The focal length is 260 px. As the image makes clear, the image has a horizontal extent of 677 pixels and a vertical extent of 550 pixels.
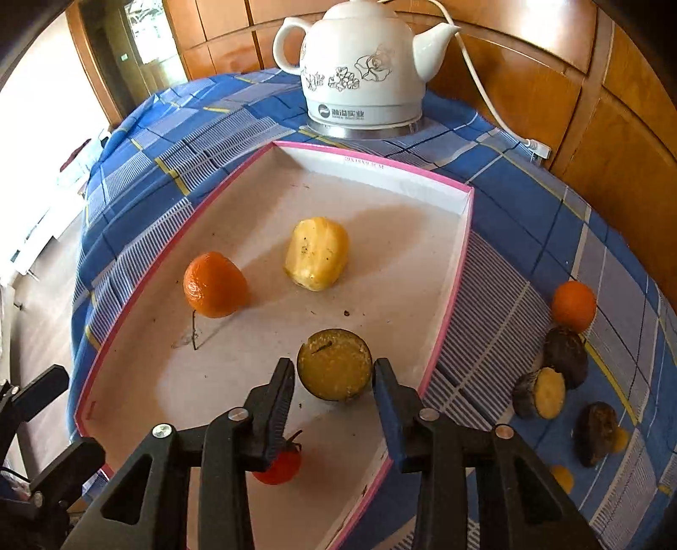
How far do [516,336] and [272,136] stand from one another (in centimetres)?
33.0

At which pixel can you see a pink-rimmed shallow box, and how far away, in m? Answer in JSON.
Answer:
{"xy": [449, 296], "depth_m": 0.129}

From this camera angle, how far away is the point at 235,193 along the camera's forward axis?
0.204 metres

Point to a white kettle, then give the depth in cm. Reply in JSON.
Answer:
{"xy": [360, 72], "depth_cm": 18.5}

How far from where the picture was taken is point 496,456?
54 mm

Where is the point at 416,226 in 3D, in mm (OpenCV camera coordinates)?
(63, -52, 184)

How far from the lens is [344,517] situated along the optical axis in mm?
97

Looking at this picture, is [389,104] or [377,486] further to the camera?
[389,104]

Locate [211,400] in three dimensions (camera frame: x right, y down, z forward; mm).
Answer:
(-75, 65, 138)

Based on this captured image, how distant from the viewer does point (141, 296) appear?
15.2cm

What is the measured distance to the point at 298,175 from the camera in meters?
0.226

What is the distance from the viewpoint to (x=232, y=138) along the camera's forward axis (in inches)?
10.88

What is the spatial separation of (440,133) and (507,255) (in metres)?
0.194

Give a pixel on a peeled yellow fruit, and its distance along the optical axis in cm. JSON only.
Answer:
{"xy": [316, 253], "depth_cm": 15.0}

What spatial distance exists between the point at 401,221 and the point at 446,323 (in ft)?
0.315

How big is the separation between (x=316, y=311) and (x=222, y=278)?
0.197ft

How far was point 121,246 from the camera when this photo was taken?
8.42 inches

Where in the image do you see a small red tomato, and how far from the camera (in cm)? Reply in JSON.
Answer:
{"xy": [282, 466], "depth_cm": 10.1}

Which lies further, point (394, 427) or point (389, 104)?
point (389, 104)

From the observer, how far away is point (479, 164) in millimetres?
225

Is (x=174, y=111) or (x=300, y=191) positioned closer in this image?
(x=300, y=191)
